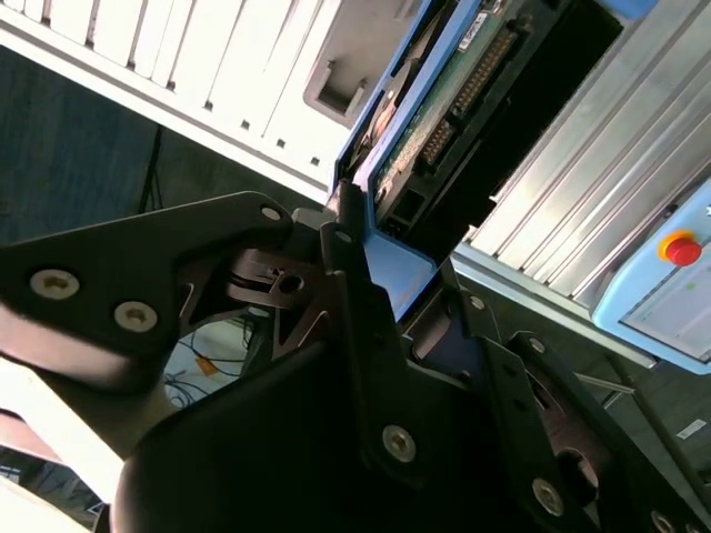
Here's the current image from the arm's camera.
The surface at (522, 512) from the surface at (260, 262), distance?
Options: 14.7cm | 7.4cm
7.4cm
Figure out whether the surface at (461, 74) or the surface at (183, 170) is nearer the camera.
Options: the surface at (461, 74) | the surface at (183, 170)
the surface at (461, 74)
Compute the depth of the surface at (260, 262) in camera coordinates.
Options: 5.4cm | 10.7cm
10.7cm
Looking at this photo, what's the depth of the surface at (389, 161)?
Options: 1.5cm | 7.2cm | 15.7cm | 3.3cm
15.7cm
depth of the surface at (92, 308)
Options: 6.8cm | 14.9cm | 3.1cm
6.8cm
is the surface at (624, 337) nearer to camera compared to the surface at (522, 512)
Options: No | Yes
No
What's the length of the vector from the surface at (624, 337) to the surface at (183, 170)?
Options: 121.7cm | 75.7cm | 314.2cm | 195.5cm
121.7cm
